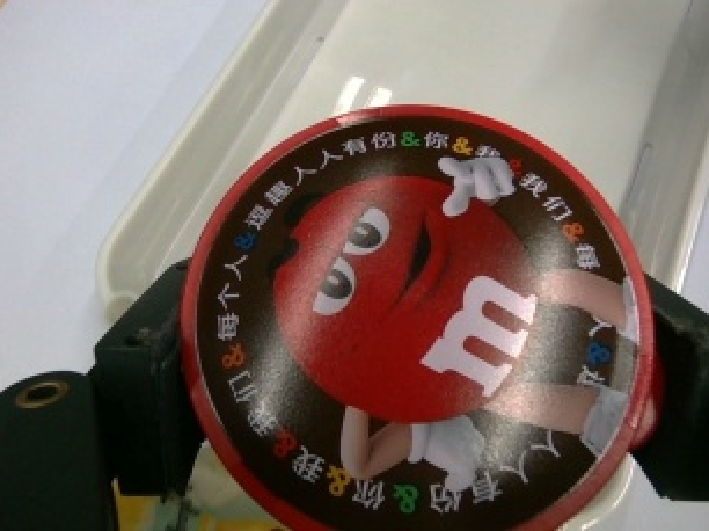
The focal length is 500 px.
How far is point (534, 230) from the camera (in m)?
0.073
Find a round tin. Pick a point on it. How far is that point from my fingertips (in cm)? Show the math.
Where the fingertips would meet: pixel (397, 286), depth ≈ 11.4 cm
Round tin: pixel (418, 307), depth ≈ 7.1 cm
Ahead = object depth - fingertip depth = 7.1 - 11.4 = -4.3 cm
Right of the fingertips ≈ -0.1 cm
Down from the fingertips ≈ 0.0 cm
Distance = sqrt(ahead^2 + right^2 + down^2) = sqrt((-4.3)^2 + (-0.1)^2 + 0.0^2) = 4.3 cm
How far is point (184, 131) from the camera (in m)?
0.222
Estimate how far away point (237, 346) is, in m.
0.071
